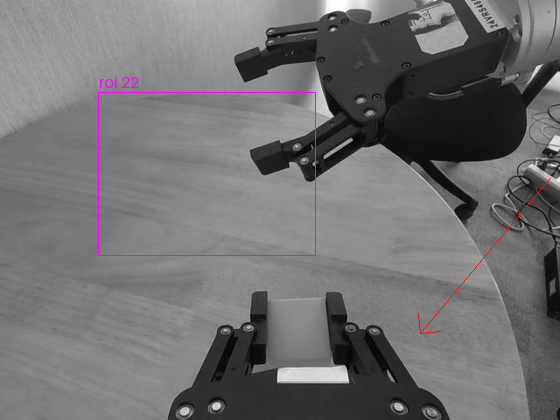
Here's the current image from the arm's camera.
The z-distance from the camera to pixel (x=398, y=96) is 198 millimeters.
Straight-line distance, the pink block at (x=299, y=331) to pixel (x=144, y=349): 147 millimeters.
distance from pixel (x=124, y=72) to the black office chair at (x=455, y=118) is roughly 883 millimeters
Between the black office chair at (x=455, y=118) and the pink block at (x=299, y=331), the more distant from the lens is the black office chair.
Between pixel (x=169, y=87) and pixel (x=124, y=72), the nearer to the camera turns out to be pixel (x=124, y=72).
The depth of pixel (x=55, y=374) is 241 millimeters.
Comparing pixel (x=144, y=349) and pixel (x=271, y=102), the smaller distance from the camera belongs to pixel (x=144, y=349).
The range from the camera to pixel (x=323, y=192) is 351 millimeters.
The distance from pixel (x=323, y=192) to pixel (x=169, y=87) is 441 millimeters.
